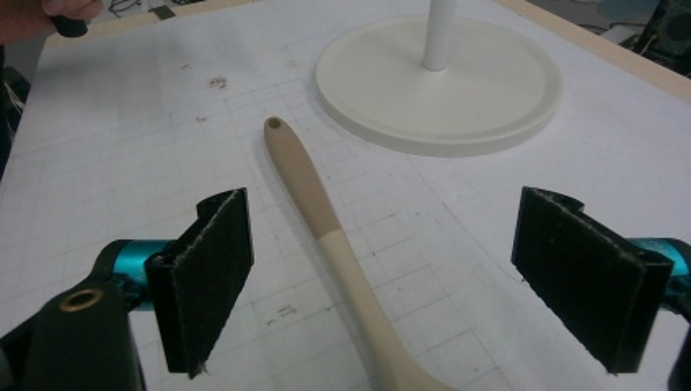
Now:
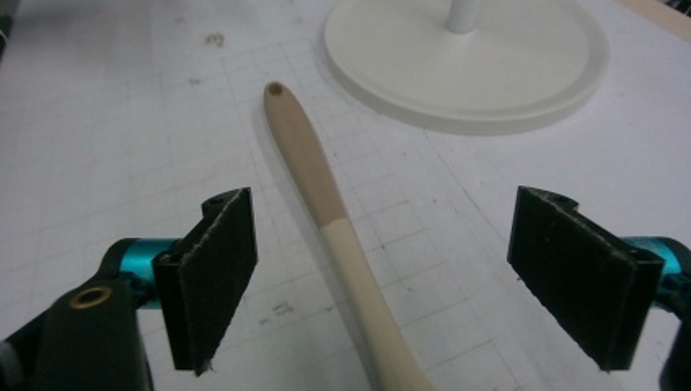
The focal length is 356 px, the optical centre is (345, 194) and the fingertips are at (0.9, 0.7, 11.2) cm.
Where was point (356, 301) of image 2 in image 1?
[353, 300]
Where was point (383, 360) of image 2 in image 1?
[378, 348]
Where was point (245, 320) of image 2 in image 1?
[253, 322]
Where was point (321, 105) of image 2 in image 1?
[315, 135]
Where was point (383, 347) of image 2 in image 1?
[377, 337]
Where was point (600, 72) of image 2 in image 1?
[556, 100]
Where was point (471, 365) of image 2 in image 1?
[455, 350]
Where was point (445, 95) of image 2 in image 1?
[423, 123]
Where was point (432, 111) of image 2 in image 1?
[412, 137]
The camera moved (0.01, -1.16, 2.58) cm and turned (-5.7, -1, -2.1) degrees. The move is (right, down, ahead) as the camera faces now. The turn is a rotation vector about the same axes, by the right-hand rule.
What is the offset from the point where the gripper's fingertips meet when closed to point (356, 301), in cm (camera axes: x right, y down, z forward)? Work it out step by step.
Same point in image 1: (353, 300)
Lens distortion: small
Without the rotation = (353, 300) rotated by (5.7, 1, 2.1) degrees = (356, 263)
Shift in y = 263 - 301 = -38 px
Pixels from centre = 263 - 194 = 69 px
Depth = (focal length * move down - pixels from centre * move ahead) / shift = (356 * (-1.16) - 69 * 2.58) / (-38) = (-412.96 - 178.02) / (-38) = -590.98 / (-38) = 15.6 cm
Right of the camera = (x - centre x) * depth / focal length = (356 - 345) * 15.6 / 356 = 0.5 cm
Down from the camera = (y - centre y) * depth / focal length = (301 - 194) * 15.6 / 356 = 4.7 cm
From the fingertips = (right, down, depth) - fingertips = (0.5, 4.7, 15.6) - (0.9, 0.7, 11.2) = (-0.4, 4.0, 4.4) cm
Between the fingers? no
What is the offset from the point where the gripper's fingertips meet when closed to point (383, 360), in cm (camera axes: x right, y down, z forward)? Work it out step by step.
Same point in image 1: (378, 348)
Lens distortion: small
Without the rotation = (378, 348) rotated by (5.7, 1, 2.1) degrees = (378, 309)
Shift in y = 309 - 360 = -51 px
Pixels from centre = 309 - 194 = 115 px
Depth = (focal length * move down - pixels from centre * move ahead) / shift = (356 * (-1.16) - 115 * 2.58) / (-51) = (-412.96 - 296.7) / (-51) = -709.66 / (-51) = 13.9 cm
Right of the camera = (x - centre x) * depth / focal length = (383 - 345) * 13.9 / 356 = 1.5 cm
Down from the camera = (y - centre y) * depth / focal length = (360 - 194) * 13.9 / 356 = 6.5 cm
From the fingertips = (right, down, depth) - fingertips = (1.5, 6.5, 13.9) - (0.9, 0.7, 11.2) = (0.6, 5.8, 2.7) cm
Between the fingers? no
